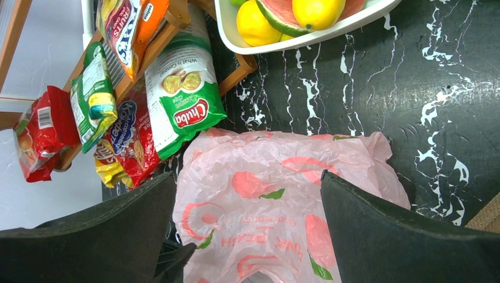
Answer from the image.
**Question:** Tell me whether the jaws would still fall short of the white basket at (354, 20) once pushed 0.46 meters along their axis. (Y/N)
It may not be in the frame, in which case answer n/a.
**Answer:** N.

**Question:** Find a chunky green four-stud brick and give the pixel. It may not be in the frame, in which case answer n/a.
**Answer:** n/a

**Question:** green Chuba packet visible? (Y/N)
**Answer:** Y.

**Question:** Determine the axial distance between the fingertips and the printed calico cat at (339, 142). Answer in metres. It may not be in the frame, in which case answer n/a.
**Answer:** n/a

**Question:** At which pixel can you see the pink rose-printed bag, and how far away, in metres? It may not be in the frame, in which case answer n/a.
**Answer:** (283, 194), 0.340 meters

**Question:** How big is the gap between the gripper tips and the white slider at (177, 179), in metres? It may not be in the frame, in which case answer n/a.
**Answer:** n/a

